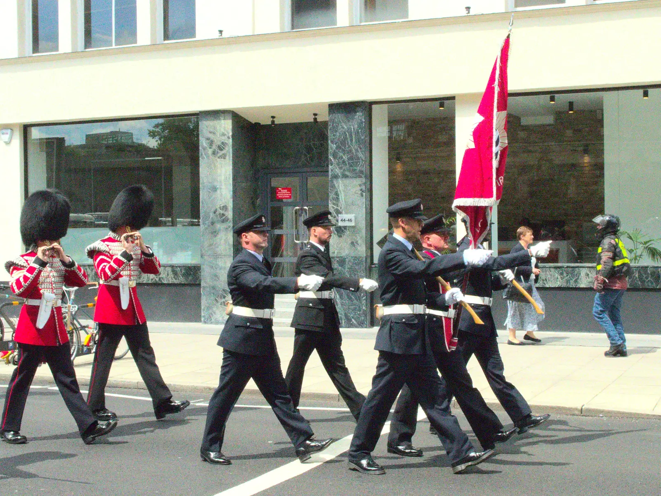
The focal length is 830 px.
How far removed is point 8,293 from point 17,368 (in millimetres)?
6486

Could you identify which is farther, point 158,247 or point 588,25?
point 158,247

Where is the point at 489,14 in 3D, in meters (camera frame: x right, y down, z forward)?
(2.58, -3.77, 13.45)

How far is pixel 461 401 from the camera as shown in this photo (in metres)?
6.25

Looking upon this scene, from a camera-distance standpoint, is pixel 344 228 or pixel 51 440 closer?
pixel 51 440

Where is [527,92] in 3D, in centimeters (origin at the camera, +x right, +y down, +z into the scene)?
(326, -257, 1373)

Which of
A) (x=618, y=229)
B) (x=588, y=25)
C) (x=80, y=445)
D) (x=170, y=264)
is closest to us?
(x=80, y=445)

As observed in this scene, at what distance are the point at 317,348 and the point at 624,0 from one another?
8.69m

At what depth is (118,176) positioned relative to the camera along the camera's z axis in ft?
54.5

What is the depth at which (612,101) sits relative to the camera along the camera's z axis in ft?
44.1

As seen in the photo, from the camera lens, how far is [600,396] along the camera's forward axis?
8337mm

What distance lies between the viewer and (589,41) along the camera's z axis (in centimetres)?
1310

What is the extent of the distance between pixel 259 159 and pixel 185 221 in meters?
1.90

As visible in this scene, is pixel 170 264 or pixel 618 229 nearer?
pixel 618 229

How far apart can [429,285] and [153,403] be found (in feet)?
9.74

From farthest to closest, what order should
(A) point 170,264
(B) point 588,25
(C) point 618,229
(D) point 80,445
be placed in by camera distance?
1. (A) point 170,264
2. (B) point 588,25
3. (C) point 618,229
4. (D) point 80,445

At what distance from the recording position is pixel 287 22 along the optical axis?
596 inches

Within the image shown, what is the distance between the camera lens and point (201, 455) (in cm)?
614

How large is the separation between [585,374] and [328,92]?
7.11 meters

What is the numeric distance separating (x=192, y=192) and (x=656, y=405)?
10.3 m

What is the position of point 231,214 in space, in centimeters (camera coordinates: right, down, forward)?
(-181, -62, 1525)

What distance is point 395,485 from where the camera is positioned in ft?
18.1

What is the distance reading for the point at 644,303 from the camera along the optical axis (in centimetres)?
1311
